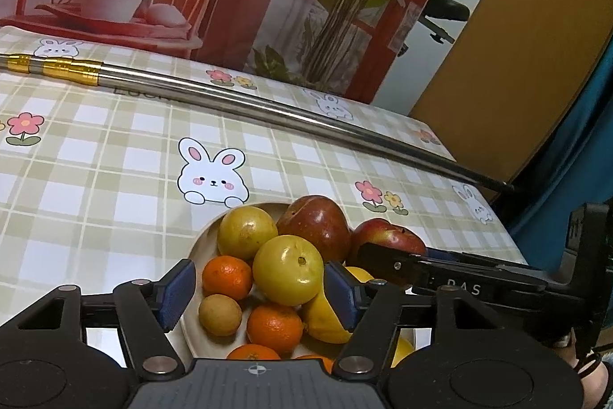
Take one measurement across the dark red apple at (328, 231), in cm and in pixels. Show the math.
Actual size ≈ 5.8 cm
Endpoints: (288, 207), (351, 244)
Size in the image = √((351 - 288)² + (244 - 207)²) = 73 px
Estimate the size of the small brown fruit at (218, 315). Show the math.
Actual size ≈ 2.9 cm
Endpoints: (199, 305), (239, 326)
Size in the image = √((239 - 199)² + (326 - 305)²) = 45 px
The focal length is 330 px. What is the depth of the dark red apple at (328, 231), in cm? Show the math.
Distance = focal length · actual size / size in the image = 330 · 5.8 / 73 = 26.2 cm
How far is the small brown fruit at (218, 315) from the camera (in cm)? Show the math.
Distance = focal length · actual size / size in the image = 330 · 2.9 / 45 = 21.3 cm
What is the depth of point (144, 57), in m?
0.462
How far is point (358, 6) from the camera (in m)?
0.677
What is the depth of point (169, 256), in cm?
24.8
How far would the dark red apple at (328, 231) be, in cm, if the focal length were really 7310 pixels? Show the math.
Distance = focal length · actual size / size in the image = 7310 · 5.8 / 73 = 580.8 cm
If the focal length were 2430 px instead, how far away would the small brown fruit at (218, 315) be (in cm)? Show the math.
Distance = focal length · actual size / size in the image = 2430 · 2.9 / 45 = 156.6 cm
